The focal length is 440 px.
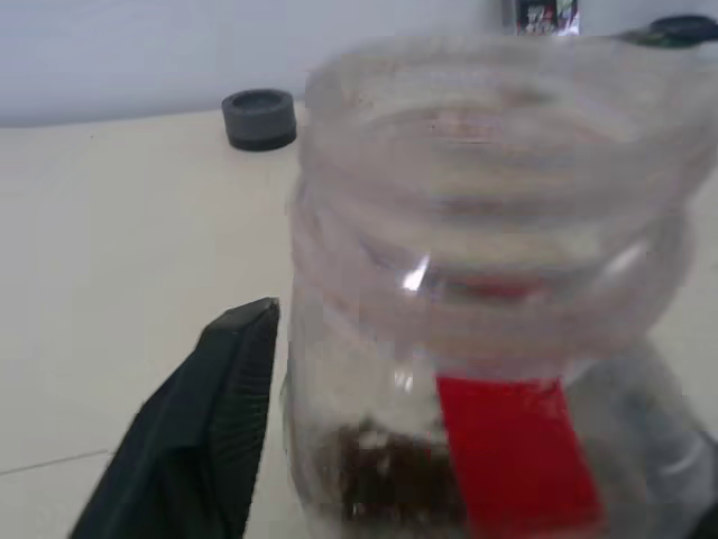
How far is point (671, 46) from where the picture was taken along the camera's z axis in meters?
0.482

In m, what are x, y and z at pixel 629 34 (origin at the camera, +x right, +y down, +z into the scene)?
(0.325, -0.283, 0.522)

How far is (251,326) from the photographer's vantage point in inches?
3.26

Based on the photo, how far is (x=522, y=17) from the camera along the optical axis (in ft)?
1.425

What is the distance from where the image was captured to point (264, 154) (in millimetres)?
403

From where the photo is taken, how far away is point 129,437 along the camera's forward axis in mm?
62

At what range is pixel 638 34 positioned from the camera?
0.514m

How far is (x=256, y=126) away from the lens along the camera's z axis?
39.6 centimetres

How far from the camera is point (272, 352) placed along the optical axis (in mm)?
92

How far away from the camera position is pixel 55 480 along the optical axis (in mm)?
181
